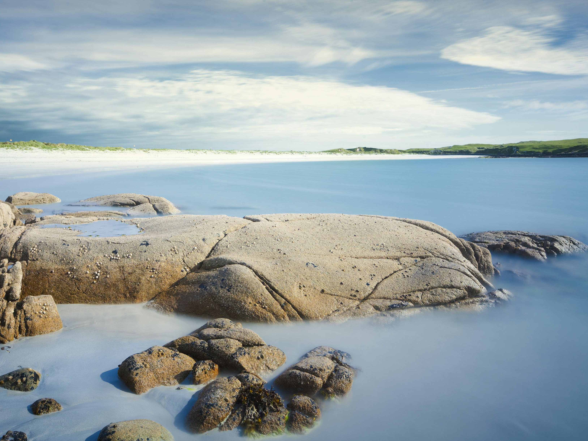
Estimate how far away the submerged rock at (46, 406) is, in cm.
292.0
